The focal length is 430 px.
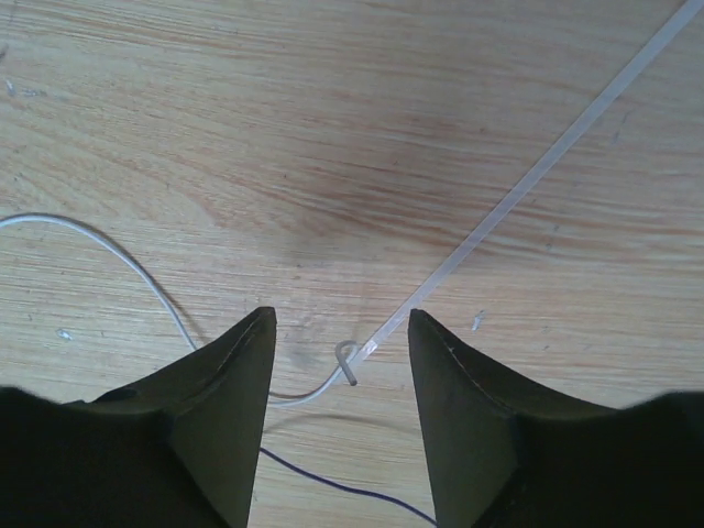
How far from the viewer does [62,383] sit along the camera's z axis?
19.7 cm

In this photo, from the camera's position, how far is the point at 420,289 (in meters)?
0.169

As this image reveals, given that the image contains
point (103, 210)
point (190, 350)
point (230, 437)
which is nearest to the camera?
point (230, 437)

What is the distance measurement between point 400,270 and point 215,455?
0.105 meters

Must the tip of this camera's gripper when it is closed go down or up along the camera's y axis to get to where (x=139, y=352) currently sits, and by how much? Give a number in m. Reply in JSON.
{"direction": "down", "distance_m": 0.023}

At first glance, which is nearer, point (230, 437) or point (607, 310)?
point (230, 437)

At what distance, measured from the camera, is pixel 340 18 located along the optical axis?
0.134 m

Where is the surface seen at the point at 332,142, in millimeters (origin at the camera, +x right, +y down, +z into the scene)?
(-2, -41, 149)

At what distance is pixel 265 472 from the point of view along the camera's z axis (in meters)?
0.213

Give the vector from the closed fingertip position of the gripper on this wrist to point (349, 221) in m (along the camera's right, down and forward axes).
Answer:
(0.009, -0.032, 0.011)

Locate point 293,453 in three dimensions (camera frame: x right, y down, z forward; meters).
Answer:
(-0.022, 0.094, 0.207)

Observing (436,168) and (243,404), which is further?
(436,168)

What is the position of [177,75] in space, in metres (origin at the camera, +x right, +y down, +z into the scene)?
(-0.053, -0.061, 0.143)

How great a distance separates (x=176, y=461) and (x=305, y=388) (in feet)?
0.439

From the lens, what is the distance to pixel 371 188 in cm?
15.4

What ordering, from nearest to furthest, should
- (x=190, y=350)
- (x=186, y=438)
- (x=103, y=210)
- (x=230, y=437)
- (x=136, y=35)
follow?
(x=186, y=438)
(x=230, y=437)
(x=136, y=35)
(x=103, y=210)
(x=190, y=350)

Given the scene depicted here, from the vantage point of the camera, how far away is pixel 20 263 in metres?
0.173

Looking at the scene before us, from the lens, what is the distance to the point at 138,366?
0.626ft

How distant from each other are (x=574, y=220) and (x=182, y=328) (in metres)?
0.162

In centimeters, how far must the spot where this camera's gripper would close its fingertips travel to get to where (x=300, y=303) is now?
2.7

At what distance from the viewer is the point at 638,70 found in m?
0.135

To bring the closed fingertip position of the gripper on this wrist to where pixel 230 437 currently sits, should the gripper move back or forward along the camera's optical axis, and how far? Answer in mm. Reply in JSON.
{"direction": "back", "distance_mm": 61}

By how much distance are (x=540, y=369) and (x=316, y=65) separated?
151mm

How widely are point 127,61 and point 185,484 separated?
0.441 ft

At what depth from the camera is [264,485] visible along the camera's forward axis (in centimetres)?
21.7

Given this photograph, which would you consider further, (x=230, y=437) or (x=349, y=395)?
(x=349, y=395)

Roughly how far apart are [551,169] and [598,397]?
0.358 feet
